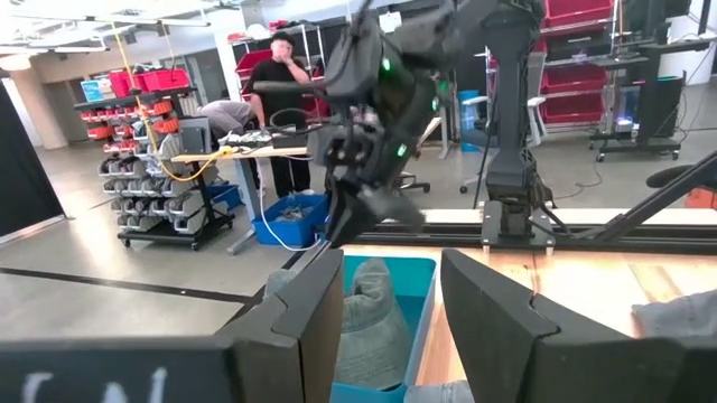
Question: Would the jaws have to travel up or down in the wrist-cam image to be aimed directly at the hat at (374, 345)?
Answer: down

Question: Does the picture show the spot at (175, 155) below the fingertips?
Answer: no

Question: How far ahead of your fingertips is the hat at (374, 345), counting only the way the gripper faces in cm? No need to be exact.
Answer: 24 cm

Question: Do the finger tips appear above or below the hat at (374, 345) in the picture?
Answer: above

